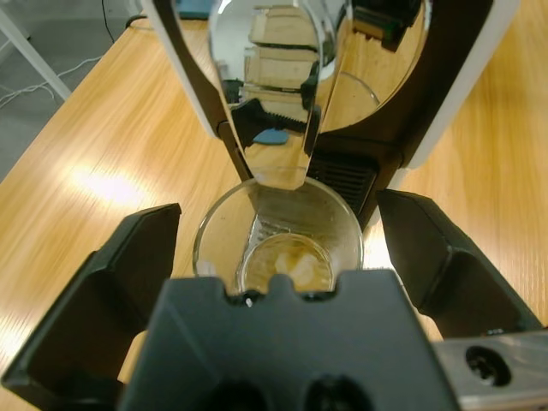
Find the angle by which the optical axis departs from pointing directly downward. 29 degrees.
